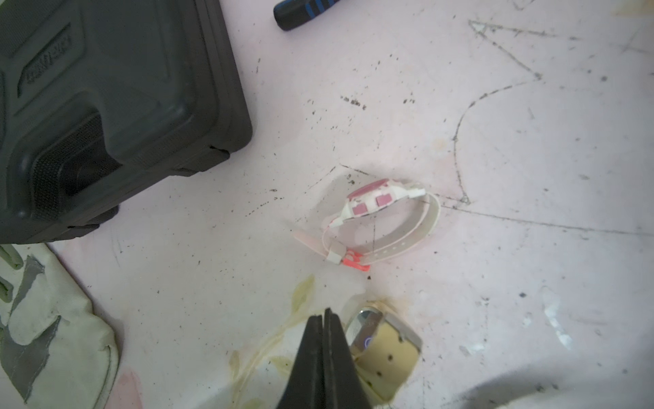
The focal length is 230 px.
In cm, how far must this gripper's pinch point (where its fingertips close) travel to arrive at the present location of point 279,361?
8.7

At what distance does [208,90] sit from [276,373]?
175mm

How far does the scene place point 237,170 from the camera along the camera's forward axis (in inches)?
7.07

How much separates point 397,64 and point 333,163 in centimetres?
7.1

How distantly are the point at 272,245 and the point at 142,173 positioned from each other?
98 mm

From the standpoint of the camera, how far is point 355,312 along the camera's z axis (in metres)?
0.144

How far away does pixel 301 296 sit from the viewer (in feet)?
0.511

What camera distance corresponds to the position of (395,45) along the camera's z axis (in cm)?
14.8

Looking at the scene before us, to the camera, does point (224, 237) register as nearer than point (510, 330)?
No

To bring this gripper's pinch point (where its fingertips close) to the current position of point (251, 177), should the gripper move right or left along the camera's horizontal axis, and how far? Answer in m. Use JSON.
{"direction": "left", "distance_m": 0.054}

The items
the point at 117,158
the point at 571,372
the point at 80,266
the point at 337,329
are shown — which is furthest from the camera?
the point at 80,266

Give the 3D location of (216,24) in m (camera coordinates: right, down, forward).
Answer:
(-0.077, -0.118, 0.166)

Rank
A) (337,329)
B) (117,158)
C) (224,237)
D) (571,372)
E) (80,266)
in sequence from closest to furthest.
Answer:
(337,329), (571,372), (117,158), (224,237), (80,266)

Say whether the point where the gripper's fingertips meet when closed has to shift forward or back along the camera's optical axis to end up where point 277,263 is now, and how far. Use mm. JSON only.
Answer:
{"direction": "forward", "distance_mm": 68}

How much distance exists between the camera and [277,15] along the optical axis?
162mm

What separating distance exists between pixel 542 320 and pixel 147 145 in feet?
0.748

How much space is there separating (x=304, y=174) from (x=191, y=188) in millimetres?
103

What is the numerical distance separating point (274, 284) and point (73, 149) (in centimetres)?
17.7

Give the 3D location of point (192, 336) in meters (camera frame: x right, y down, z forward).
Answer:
(-0.103, 0.103, 0.182)

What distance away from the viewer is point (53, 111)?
0.493 feet

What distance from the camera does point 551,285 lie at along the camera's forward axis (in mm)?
114

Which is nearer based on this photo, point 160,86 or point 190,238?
point 160,86

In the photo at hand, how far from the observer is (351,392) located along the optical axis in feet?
0.195

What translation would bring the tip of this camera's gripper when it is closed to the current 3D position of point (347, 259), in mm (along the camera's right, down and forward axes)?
(15, -16, 46)

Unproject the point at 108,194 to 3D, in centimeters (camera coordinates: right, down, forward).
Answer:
(-15.5, -0.3, 16.6)

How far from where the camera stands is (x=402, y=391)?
13.2 centimetres

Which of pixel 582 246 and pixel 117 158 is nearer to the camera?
pixel 582 246
